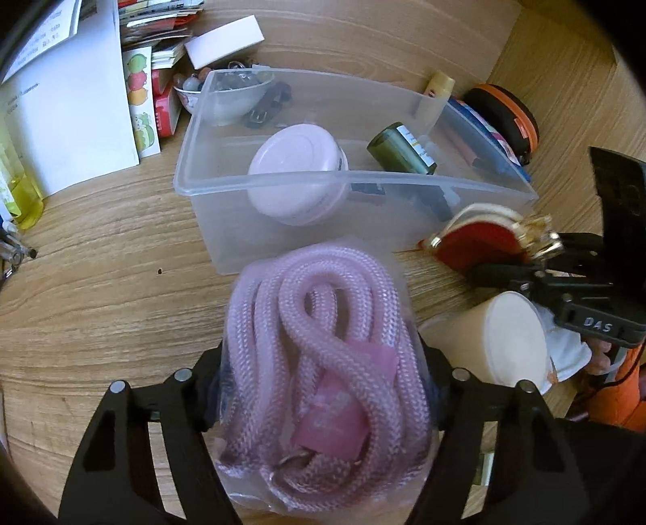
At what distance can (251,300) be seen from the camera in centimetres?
9.7

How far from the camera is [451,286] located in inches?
6.92

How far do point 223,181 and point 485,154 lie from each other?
244 millimetres

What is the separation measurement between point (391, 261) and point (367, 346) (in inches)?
3.98

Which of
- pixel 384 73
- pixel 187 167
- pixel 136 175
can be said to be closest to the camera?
pixel 187 167

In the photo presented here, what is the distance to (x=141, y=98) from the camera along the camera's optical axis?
0.132m

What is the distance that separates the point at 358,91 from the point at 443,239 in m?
0.165

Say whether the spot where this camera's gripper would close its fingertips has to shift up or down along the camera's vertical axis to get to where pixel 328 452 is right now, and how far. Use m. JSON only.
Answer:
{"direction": "down", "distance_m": 0.024}

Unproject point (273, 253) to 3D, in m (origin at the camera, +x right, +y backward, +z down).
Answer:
(-0.028, -0.136, -0.004)

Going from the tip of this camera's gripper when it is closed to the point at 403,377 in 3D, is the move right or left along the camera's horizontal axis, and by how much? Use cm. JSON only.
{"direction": "right", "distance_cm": 2.8}

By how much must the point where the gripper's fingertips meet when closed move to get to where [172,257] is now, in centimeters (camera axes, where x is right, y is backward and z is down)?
(-9.6, -0.6, -3.7)

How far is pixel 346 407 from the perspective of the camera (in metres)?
0.069

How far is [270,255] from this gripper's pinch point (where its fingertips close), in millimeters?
48

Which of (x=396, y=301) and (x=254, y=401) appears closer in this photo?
(x=254, y=401)

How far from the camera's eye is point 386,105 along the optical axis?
220 millimetres

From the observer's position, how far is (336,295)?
0.100m

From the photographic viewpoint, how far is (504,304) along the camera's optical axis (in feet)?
0.294

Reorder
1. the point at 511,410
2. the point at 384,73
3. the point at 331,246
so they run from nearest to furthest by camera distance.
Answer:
the point at 511,410, the point at 331,246, the point at 384,73

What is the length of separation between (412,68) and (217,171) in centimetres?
34.5

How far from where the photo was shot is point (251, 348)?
8.5cm

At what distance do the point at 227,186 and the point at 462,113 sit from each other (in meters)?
0.393

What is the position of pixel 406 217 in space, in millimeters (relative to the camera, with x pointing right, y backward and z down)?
(48, -136, -25)

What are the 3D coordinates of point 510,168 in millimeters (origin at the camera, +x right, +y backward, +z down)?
(175, -171, -87)

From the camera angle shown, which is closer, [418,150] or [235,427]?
[235,427]

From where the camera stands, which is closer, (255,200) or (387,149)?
(255,200)

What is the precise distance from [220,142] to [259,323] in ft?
0.636

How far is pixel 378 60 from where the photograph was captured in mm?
269
